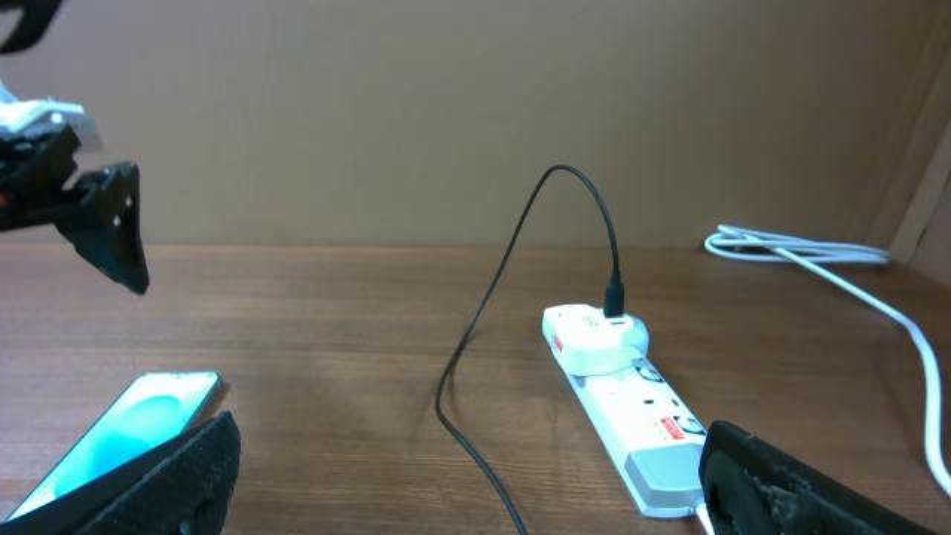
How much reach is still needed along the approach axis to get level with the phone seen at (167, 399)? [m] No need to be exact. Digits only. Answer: 0.21
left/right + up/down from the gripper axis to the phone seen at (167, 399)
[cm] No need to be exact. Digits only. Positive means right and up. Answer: -23, -17
